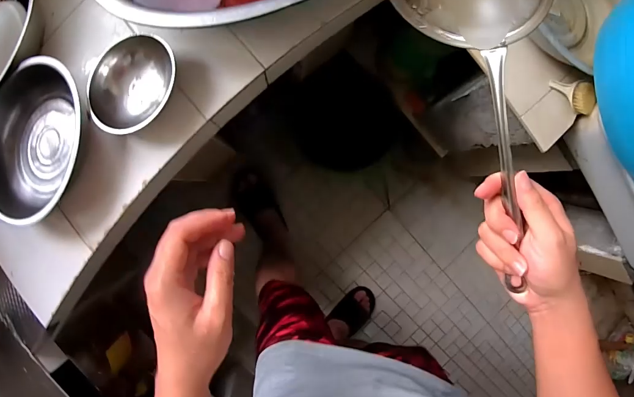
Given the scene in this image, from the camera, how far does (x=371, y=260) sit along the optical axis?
1.219 metres

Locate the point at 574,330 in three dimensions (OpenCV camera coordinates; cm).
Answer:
(22.4, 11.3, 25.9)

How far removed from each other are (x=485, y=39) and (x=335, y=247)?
98.8cm

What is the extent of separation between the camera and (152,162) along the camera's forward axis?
0.473 m

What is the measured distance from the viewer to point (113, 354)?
0.710m

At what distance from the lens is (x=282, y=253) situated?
46.32 inches

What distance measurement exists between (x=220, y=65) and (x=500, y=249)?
40.9 centimetres

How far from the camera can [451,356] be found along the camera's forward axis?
4.095ft

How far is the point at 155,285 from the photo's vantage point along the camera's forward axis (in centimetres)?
25.8

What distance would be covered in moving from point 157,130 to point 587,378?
0.571 metres

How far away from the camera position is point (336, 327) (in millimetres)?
1123

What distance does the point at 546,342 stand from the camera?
277mm

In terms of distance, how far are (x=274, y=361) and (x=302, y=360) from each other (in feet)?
0.168

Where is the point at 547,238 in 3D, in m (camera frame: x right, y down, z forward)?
(0.176, 0.027, 0.249)

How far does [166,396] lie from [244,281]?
38.16 inches

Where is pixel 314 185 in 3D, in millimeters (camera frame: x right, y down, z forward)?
(-9, -39, 1171)

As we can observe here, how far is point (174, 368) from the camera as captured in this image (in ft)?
0.826
